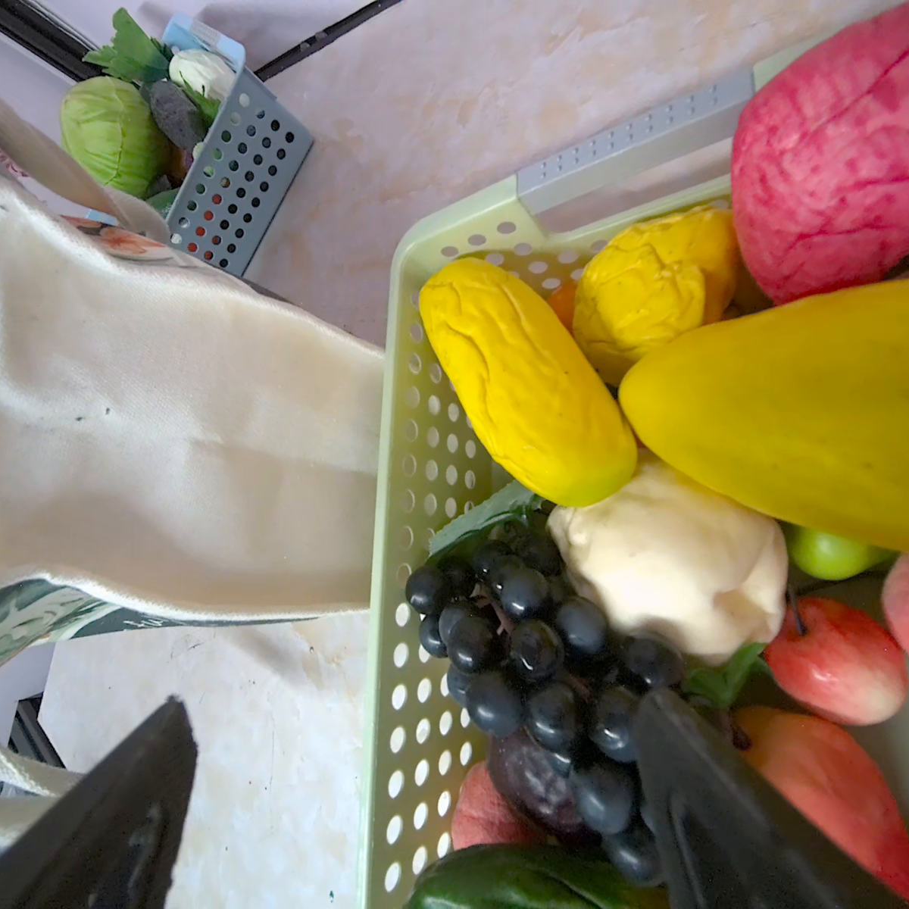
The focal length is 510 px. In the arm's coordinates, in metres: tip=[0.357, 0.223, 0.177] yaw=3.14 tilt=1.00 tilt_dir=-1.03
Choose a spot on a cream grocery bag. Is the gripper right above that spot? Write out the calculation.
Cream grocery bag: at (89, 433)
Going straight down, the gripper lands at: (576, 680)
Error right in the image ~ -0.107 m
Error up in the image ~ 0.070 m
Image right, in the arm's axes = (cos(yaw), sin(yaw)) = (cos(3.14), sin(3.14)) = (-1.000, 0.002)
Image up, in the arm's axes = (-sin(yaw), cos(yaw)) = (-0.002, -1.000)
Move = error right * image right + error up * image up = -0.107 * (-1.000, 0.002) + 0.070 * (-0.002, -1.000) = (0.107, -0.070) m
New position = tip + move = (0.357, 0.223) + (0.107, -0.070) = (0.464, 0.153) m
Length of the move = sqrt(0.107**2 + (-0.070)**2) = 0.128 m
Lined up (within 0.02 m)? 0.128 >= 0.02, so no
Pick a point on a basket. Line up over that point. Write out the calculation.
Basket: at (428, 446)
Going straight down, the gripper lands at: (576, 680)
Error right in the image ~ -0.069 m
Error up in the image ~ 0.089 m
Image right, in the arm's axes = (cos(yaw), sin(yaw)) = (cos(3.14), sin(3.14)) = (-1.000, 0.002)
Image up, in the arm's axes = (-sin(yaw), cos(yaw)) = (-0.002, -1.000)
Move = error right * image right + error up * image up = -0.069 * (-1.000, 0.002) + 0.089 * (-0.002, -1.000) = (0.069, -0.089) m
New position = tip + move = (0.357, 0.223) + (0.069, -0.089) = (0.426, 0.134) m
Length of the move = sqrt(0.069**2 + (-0.089)**2) = 0.113 m
Lined up to begin with (within 0.02 m)? 0.113 >= 0.02, so no
